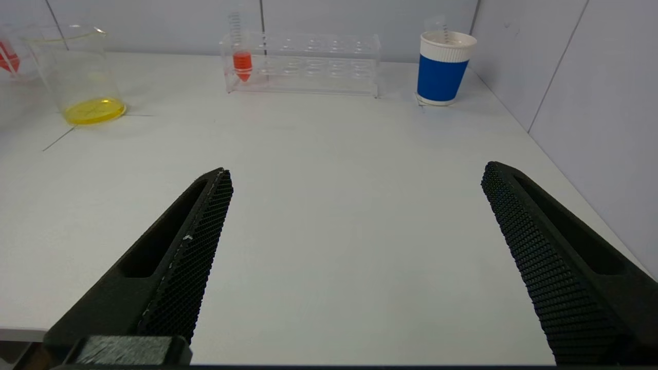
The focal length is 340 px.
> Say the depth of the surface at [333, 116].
46.5 centimeters
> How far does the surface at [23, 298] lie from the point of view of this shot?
23.5 centimeters
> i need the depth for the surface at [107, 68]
43.1 centimeters
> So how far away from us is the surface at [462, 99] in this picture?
52.6 centimeters
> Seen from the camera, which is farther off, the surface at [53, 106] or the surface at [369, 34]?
the surface at [369, 34]
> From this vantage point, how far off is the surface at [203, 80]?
55.7 centimeters
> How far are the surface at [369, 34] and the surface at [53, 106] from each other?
53.1 centimeters
